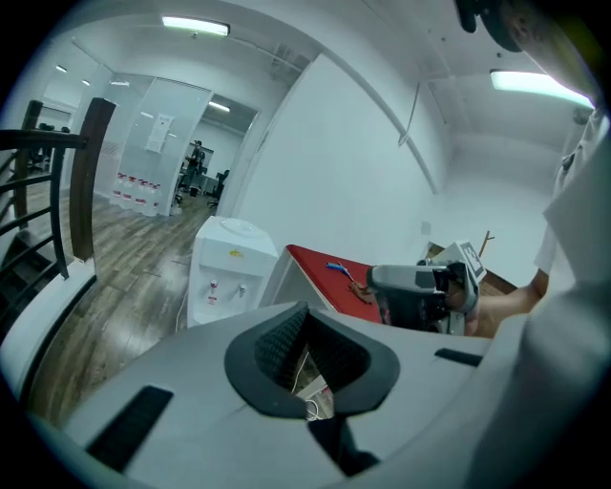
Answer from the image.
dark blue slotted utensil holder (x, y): No dark blue slotted utensil holder visible
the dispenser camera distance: 47.7 cm
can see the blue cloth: N
